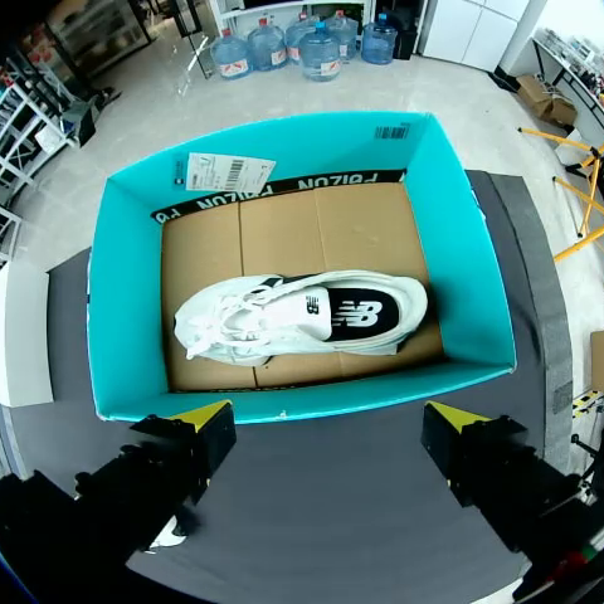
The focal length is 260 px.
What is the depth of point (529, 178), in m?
1.27
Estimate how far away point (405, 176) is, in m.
0.35
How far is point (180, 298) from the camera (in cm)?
34.2
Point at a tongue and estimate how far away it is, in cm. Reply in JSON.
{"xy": [303, 308], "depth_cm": 25.0}
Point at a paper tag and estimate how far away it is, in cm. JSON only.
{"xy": [212, 173], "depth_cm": 27.8}
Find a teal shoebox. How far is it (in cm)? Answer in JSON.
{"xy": [317, 150], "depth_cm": 27.8}
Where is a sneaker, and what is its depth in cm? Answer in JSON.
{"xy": [242, 320], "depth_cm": 25.8}
